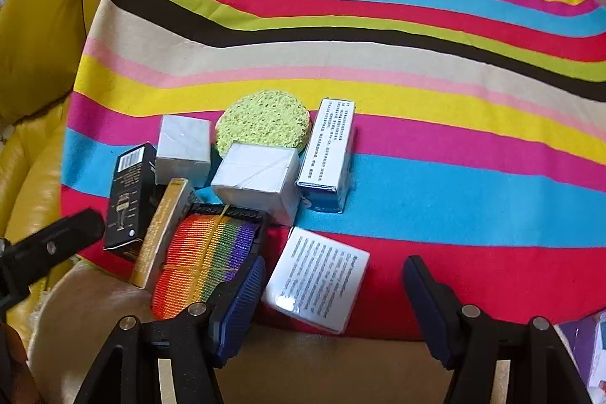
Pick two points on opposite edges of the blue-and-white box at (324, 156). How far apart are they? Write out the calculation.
True span: about 7.7 cm
Endpoints: (319, 211), (331, 99)
Span in the image = sqrt((331 - 319)^2 + (211 - 99)^2) = 113 px
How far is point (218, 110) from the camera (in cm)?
22.4
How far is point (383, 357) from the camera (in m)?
0.12
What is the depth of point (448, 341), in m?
0.06
